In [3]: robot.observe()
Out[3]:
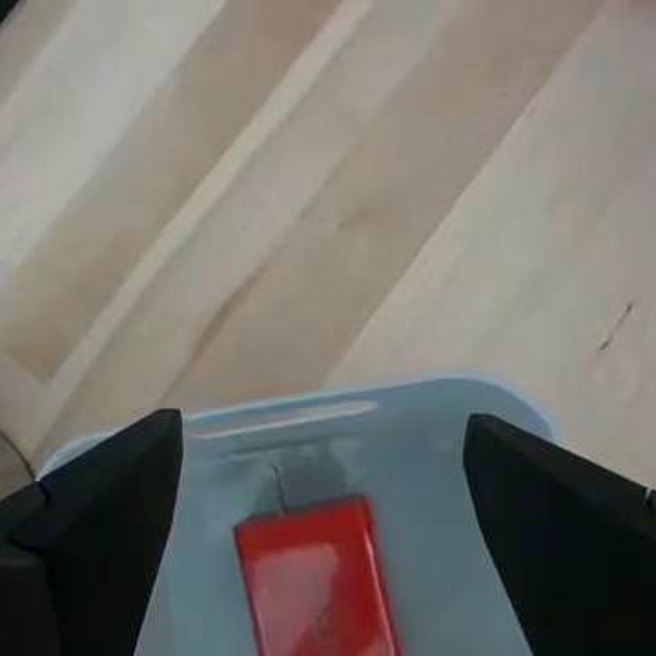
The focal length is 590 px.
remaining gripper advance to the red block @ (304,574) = 5.2 cm
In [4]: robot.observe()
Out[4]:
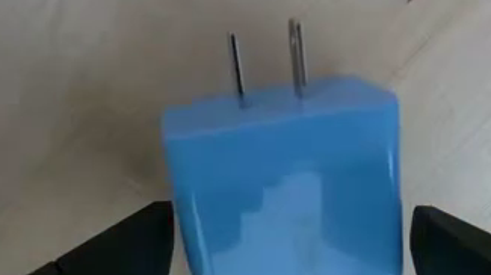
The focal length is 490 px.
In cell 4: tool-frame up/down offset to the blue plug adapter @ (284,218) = 0.9 cm up
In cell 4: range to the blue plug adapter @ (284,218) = 9.4 cm
